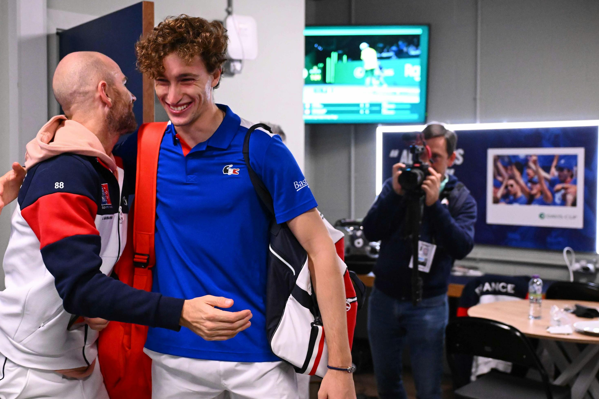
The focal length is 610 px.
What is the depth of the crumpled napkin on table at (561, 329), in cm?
306.8
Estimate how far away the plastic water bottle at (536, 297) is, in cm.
341.2
